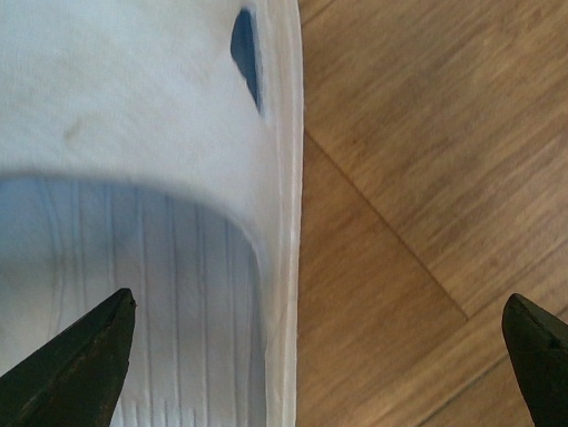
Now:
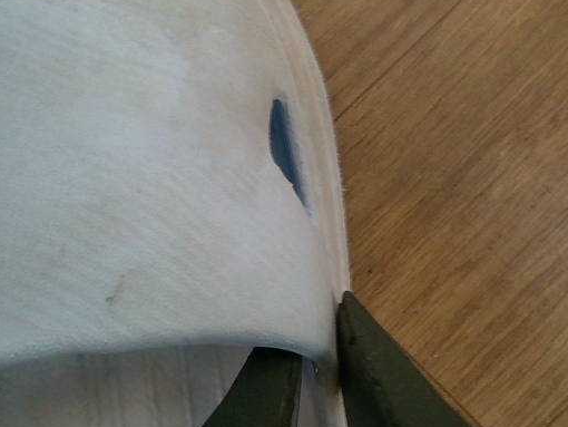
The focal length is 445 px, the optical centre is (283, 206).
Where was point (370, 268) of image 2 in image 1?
[354, 139]
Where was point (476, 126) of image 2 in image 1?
[463, 15]
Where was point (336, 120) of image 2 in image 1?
[334, 2]
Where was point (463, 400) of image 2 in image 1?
[429, 265]
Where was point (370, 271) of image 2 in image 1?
[354, 142]
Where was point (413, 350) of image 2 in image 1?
[388, 217]
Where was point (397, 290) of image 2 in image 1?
[377, 161]
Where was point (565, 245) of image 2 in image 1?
[534, 132]
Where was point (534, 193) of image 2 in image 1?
[511, 82]
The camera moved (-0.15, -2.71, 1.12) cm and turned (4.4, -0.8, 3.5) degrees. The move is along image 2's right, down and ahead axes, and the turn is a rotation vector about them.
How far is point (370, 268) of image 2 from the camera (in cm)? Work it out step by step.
Match in image 1: (354, 139)
Lens distortion: small
Corrected for the turn = (354, 139) rotated by (-4.4, 0.8, -3.5) degrees = (357, 169)
Shift in y = 169 - 268 = -99 px
Pixels from centre = 169 - 206 = -37 px
Depth = (focal length * move down - pixels from centre * move ahead) / shift = (445 * (-2.71) - (-37) * 1.12) / (-99) = (-1205.95 - (-41.44)) / (-99) = -1164.51 / (-99) = 11.8 cm
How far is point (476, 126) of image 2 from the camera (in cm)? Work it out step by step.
Match in image 1: (463, 15)
Lens distortion: small
Corrected for the turn = (463, 15) rotated by (-4.4, 0.8, -3.5) degrees = (454, 43)
Shift in y = 43 - 126 = -83 px
Pixels from centre = 43 - 206 = -163 px
Depth = (focal length * move down - pixels from centre * move ahead) / shift = (445 * (-2.71) - (-163) * 1.12) / (-83) = (-1205.95 - (-182.56)) / (-83) = -1023.39 / (-83) = 12.3 cm
